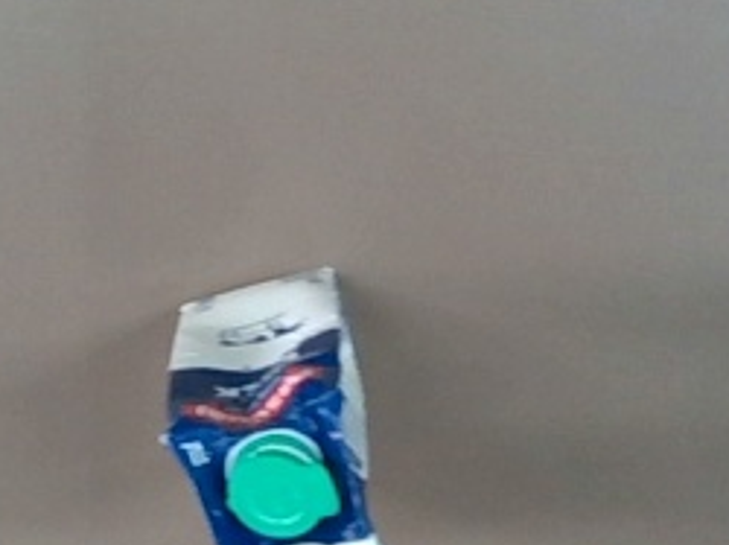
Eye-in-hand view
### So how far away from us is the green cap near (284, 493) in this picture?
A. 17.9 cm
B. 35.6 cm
B

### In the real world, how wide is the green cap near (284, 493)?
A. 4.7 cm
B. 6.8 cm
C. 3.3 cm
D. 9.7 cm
C

